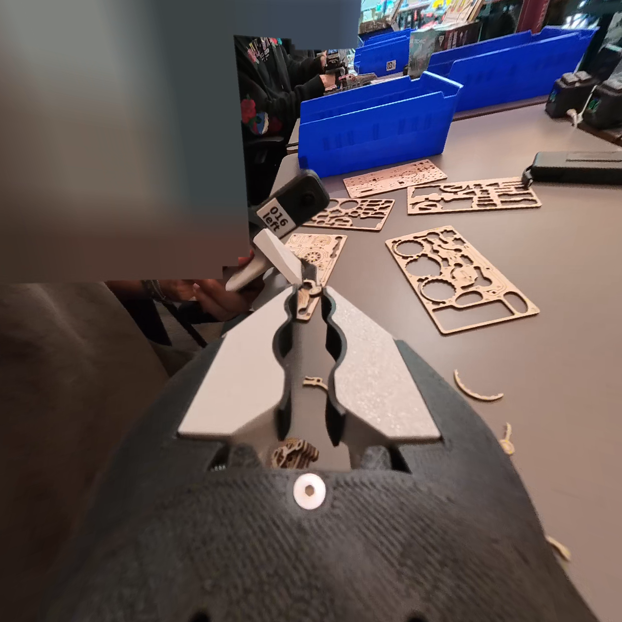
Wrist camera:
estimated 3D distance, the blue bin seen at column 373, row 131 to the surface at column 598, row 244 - 37.8 cm
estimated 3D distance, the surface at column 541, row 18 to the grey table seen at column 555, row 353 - 104.2 cm
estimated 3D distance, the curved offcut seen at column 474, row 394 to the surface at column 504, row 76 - 79.5 cm
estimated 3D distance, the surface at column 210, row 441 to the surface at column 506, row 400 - 22.2 cm
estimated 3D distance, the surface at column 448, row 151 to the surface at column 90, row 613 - 67.4 cm
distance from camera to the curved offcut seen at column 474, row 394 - 20.2 cm
